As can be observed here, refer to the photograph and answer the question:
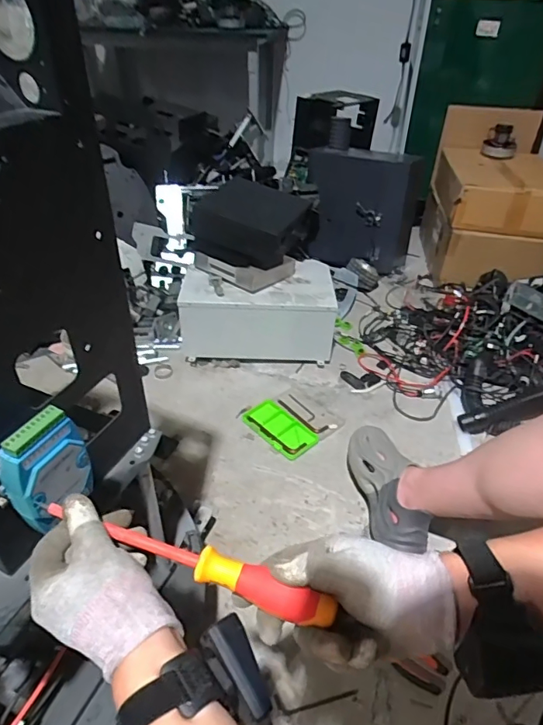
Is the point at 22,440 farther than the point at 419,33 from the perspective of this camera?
No

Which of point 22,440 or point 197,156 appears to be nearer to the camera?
point 22,440

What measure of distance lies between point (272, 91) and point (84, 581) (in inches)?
103.52

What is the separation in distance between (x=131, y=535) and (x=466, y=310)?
1.34 meters

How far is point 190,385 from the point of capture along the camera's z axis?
1322 mm

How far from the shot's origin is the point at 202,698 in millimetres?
307

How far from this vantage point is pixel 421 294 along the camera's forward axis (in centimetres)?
169.9

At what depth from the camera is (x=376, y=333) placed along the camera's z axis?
5.042 feet

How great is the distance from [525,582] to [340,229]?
5.112 ft

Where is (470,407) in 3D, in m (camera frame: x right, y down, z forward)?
(0.497, 0.111, 1.202)

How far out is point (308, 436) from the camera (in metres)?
1.18

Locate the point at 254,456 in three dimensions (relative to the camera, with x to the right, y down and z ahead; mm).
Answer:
(-41, 219, 1130)

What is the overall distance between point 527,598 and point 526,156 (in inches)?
79.14

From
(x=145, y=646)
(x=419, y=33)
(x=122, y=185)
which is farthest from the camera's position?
(x=419, y=33)

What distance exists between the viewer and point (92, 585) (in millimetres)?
342

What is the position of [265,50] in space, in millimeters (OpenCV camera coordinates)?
(-27, -1473, 2270)

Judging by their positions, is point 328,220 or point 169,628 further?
point 328,220

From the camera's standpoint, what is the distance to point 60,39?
360mm

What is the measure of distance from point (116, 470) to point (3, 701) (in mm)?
327

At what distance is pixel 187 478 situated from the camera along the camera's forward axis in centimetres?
108.9

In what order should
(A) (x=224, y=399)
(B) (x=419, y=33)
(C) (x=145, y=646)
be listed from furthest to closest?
(B) (x=419, y=33) > (A) (x=224, y=399) > (C) (x=145, y=646)

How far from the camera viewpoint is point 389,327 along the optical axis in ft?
5.07

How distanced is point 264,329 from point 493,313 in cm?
68.4
